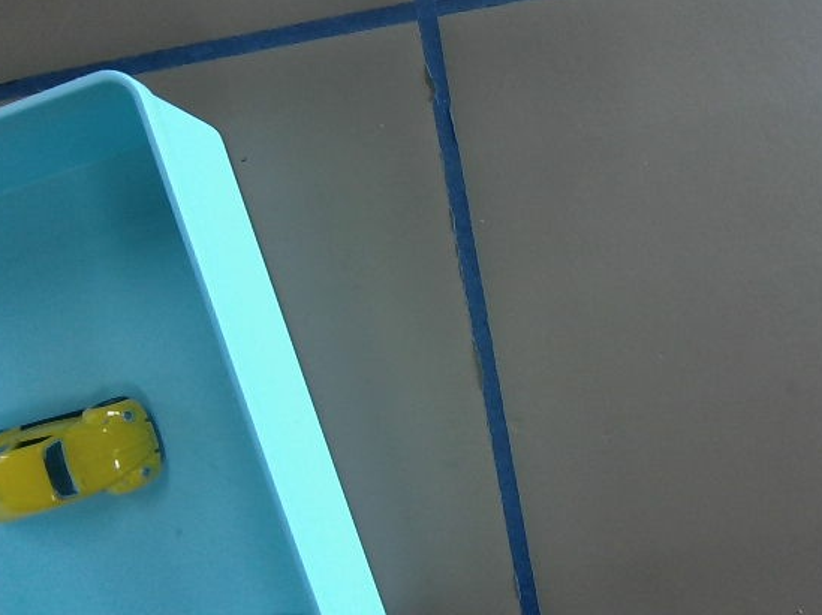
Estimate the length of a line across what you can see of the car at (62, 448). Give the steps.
Physical size ≈ 4.3 cm
Edges: (55, 420), (75, 498)
Apparent size = √((75 - 55)² + (498 - 420)²) = 81 px
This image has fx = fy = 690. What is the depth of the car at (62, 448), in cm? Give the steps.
Distance = focal length · physical size / apparent size = 690 · 4.3 / 81 = 36.6 cm
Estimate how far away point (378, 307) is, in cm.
37.4
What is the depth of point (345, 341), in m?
0.376
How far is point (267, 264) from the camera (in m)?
0.374
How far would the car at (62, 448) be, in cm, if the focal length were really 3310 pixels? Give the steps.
Distance = focal length · physical size / apparent size = 3310 · 4.3 / 81 = 175.7 cm
